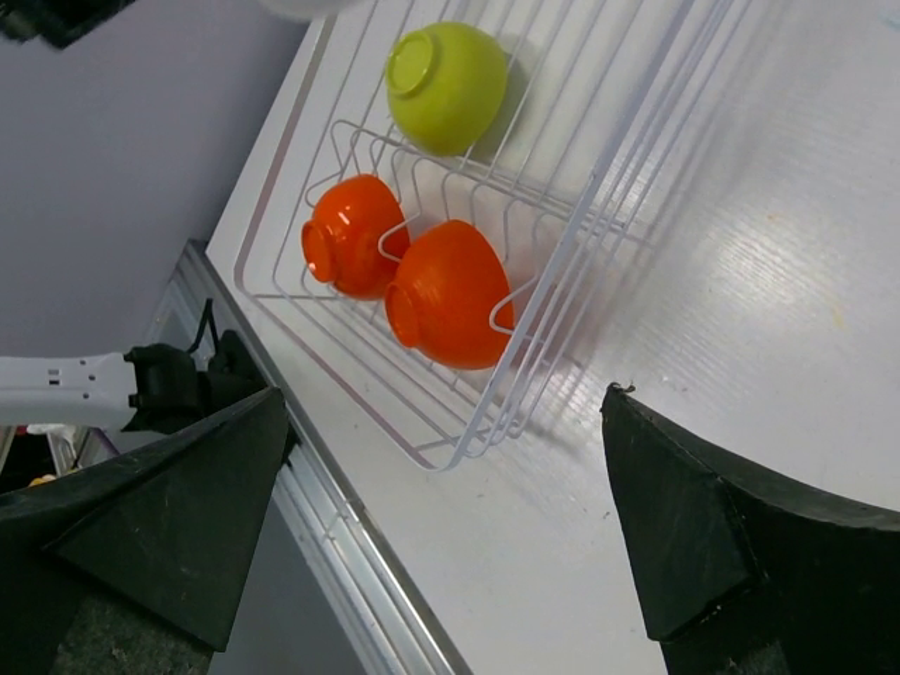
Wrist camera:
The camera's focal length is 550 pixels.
Which lateral side of the fingertips, as seen in the photo, is the dish rack at (560, 186) on?
right

Using the lime green bowl at (445, 71) as the anchor, which vertical direction in the image is the dish rack at (560, 186)? Answer up or down.
down

